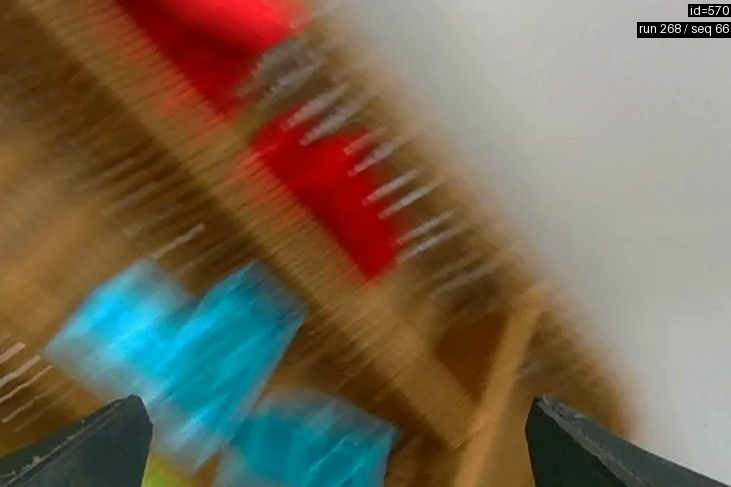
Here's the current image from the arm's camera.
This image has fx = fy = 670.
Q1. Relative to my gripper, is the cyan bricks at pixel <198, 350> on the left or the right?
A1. Left.

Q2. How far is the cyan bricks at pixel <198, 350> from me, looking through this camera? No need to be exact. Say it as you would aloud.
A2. Twenty-three centimetres.

